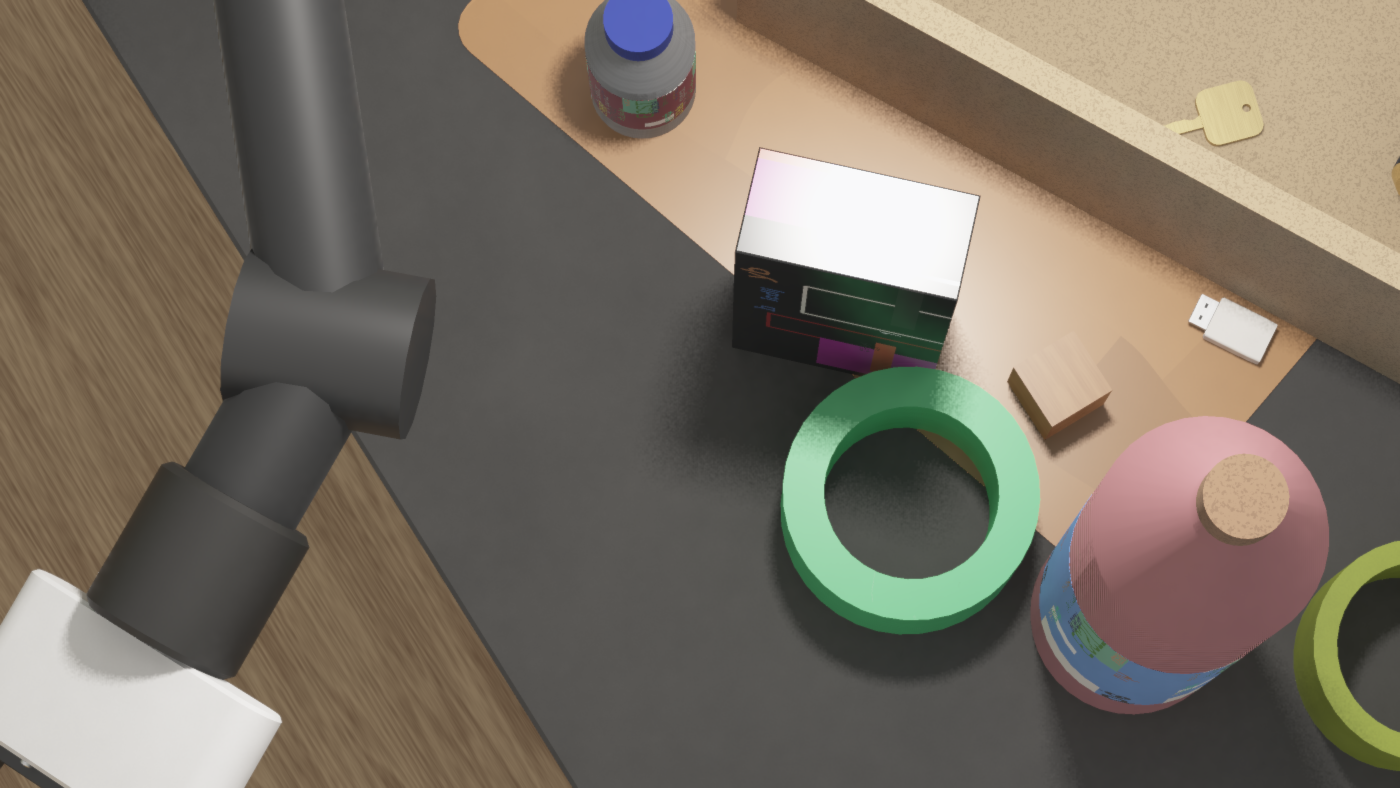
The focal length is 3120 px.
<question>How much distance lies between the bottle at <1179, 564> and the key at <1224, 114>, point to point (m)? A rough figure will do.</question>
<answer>0.4</answer>
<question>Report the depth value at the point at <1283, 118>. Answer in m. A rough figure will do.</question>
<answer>1.4</answer>
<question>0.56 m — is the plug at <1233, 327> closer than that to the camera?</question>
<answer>No.</answer>
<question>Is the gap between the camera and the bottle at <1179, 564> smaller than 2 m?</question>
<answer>Yes.</answer>
